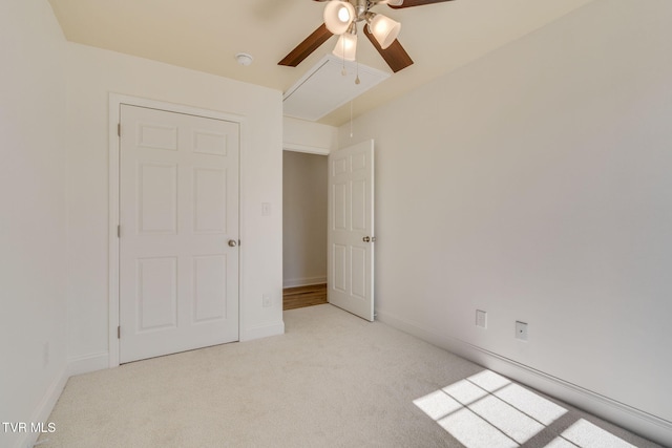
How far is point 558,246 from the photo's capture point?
74.0 inches

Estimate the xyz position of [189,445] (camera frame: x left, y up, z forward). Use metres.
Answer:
(0.73, -1.11, 1.46)

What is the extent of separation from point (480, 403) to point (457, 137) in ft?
6.50

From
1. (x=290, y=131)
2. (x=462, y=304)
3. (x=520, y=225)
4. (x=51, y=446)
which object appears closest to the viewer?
(x=51, y=446)

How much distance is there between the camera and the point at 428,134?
2.77 meters

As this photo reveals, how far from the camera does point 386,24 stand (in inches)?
56.1

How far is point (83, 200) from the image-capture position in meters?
2.17

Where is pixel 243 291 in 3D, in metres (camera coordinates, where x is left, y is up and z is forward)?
(0.88, -0.63, 2.76)

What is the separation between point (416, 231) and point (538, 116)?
135 cm

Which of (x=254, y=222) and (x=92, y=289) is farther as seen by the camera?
(x=254, y=222)

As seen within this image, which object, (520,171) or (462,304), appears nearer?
(520,171)

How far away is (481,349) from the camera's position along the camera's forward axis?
2307mm

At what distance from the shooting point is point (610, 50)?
1675mm

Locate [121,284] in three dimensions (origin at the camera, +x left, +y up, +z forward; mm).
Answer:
(1675, -475, 2285)

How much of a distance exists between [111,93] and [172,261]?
138cm

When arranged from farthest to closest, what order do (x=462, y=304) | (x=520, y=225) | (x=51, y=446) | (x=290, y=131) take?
(x=290, y=131) → (x=462, y=304) → (x=520, y=225) → (x=51, y=446)

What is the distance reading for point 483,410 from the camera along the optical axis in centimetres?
175

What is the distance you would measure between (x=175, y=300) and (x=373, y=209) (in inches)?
83.2

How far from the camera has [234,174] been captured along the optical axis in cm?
273

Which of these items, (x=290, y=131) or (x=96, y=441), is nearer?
(x=96, y=441)

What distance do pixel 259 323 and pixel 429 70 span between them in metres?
2.78

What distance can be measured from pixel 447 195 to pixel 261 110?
1.93m

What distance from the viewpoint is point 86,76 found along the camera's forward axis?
2182mm
